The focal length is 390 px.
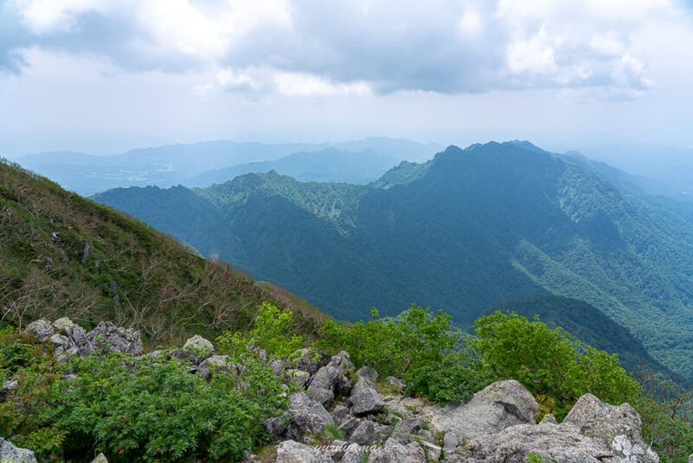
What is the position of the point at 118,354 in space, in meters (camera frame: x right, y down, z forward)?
(-7.52, 4.04, 12.97)

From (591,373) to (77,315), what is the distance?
35.5 metres

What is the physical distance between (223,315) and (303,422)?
3641cm

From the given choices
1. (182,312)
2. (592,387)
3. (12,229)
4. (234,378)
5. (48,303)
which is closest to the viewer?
(234,378)

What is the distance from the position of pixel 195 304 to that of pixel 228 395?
38550mm

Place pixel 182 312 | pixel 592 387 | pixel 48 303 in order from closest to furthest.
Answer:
1. pixel 592 387
2. pixel 48 303
3. pixel 182 312

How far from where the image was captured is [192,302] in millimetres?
47094

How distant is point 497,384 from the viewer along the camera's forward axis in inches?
696

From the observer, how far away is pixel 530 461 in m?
8.48

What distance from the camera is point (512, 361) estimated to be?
20.1m

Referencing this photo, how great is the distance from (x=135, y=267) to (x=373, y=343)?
36.1 meters

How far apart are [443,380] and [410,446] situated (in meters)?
6.95

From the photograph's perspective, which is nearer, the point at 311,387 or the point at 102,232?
the point at 311,387

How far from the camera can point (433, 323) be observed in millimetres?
23406

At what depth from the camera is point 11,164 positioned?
5891 centimetres

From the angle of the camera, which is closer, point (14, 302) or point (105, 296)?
point (14, 302)

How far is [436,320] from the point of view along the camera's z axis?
2389 cm

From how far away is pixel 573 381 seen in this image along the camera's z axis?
57.9 ft

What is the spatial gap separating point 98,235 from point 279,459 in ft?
162

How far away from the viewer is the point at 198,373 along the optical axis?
47.2 ft

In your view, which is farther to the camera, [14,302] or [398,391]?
[14,302]

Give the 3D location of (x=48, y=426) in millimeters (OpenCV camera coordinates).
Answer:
(-7639, 4978, 10078)

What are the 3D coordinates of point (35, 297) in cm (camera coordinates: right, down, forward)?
(-2243, 479, 2844)
